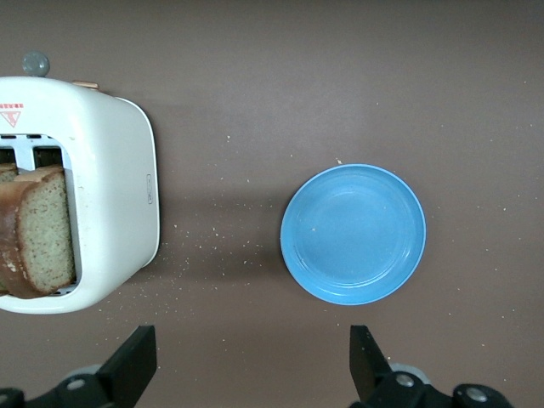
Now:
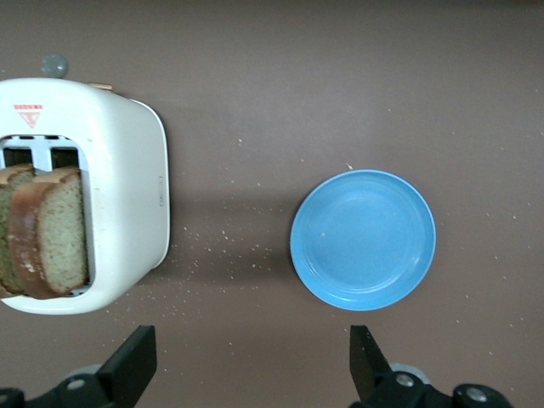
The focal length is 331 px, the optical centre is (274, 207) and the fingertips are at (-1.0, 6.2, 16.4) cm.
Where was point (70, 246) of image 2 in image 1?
[55, 245]
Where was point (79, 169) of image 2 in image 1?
[63, 168]
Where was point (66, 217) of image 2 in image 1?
[50, 216]
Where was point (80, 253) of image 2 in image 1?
[65, 252]
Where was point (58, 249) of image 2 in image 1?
[42, 248]
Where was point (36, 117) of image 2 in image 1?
[17, 116]
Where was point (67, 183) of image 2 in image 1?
[50, 182]
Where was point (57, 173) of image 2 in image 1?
[39, 172]
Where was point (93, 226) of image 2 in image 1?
[78, 225]
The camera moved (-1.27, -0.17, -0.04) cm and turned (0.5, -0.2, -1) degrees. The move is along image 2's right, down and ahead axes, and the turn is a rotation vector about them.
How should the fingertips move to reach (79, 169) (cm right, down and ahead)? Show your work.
In image 1: (63, 168)
Lens distortion: small, but the parallax is too slight for a reliable depth
Depth by eye ≈ 29.8 cm
Right of the camera ≈ -17.8 cm
Down from the camera ≈ -3.5 cm
Offset = (right, down, depth) - fingertips = (-17.8, -3.5, 29.8) - (-1.0, 6.2, 16.4) = (-16.8, -9.7, 13.4) cm
Between the fingers? no
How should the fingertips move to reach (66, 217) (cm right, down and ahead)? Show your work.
In image 1: (50, 216)
Lens distortion: small
Without the rotation = (50, 216) rotated by (-0.5, 0.2, 1) degrees = (51, 215)
Shift in x = 51 - 66 = -15 px
Pixels from centre = 51 - 274 = -223 px
Depth = (focal length × move right - pixels from centre × move ahead) / shift = (331 × (-1.27) - (-223) × (-0.04)) / (-15) = (-420.37 - 8.92) / (-15) = -429.29 / (-15) = 28.6 cm
Right of the camera ≈ -18.2 cm
Down from the camera ≈ 0.8 cm
Offset = (right, down, depth) - fingertips = (-18.2, 0.8, 28.6) - (-1.0, 6.2, 16.4) = (-17.2, -5.4, 12.2) cm
Between the fingers? no
